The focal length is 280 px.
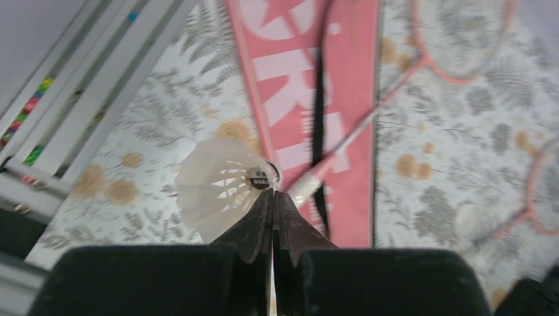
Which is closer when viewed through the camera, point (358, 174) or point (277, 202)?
point (277, 202)

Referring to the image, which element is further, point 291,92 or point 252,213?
point 291,92

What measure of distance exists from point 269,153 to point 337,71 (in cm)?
14.8

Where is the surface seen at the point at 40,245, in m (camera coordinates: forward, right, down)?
(0.297, -0.254, 0.090)

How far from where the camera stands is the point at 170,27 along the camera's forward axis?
328 mm

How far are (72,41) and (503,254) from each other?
0.785 meters

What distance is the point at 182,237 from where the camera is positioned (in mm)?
345

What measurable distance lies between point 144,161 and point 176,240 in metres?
0.102

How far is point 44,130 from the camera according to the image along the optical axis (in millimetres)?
307

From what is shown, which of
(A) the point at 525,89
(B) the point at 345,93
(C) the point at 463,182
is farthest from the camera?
(A) the point at 525,89

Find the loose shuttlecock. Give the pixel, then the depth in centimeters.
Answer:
(469, 221), 51.4 centimeters

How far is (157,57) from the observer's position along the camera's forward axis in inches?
12.72

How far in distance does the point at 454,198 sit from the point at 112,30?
57.1cm

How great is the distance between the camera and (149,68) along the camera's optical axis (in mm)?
322

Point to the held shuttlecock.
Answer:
[217,187]

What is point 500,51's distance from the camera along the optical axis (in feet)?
1.664

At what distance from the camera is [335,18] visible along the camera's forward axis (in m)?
0.377

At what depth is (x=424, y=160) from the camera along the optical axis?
1.530 ft

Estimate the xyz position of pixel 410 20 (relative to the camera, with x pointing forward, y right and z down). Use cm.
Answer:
(43.5, 20.0, -21.8)
